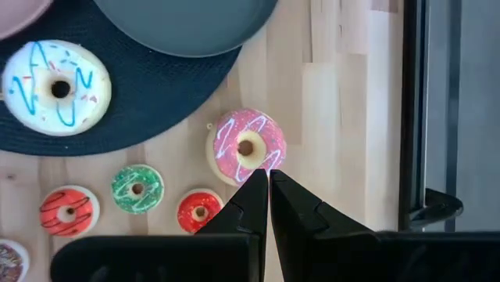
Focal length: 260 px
In the pointing direction, the distance still to close between the jaws and the red-frosted donut seen at (x=200, y=206) is 12.8cm.
Relative to where the gripper currently aims, the grey plate seen at (x=184, y=27) lies 7.7cm to the left and 7.3cm up.
The straight-line distance between the gripper tips and the pink-frosted donut seen at (x=245, y=140) is 16.6cm.
Reaching the pink plate seen at (x=18, y=20) means the fingers travel 21.5cm to the left, 7.7cm up and 15.0cm forward.
To line the gripper up with the red-frosted donut seen at (x=200, y=206), it needs to move 6.1cm to the left.
